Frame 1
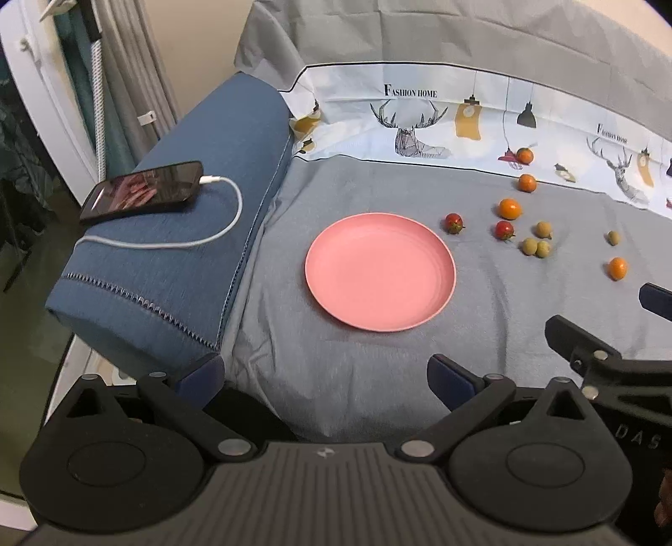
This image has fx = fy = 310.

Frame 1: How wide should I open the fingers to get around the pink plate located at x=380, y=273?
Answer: About 0.199 metres
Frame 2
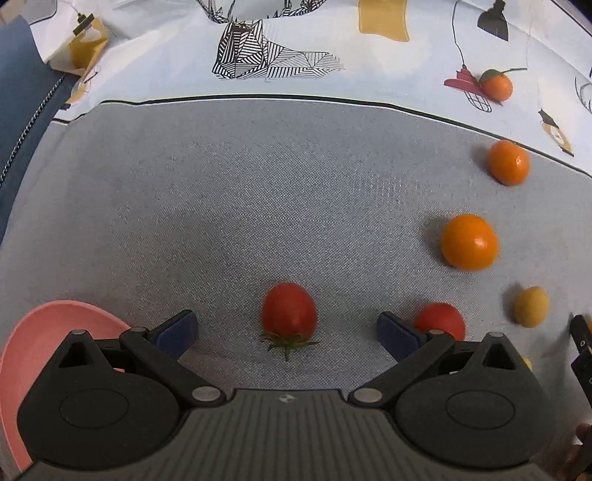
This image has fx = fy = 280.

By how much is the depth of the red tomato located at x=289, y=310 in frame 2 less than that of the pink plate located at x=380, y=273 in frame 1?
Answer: 0.280 metres
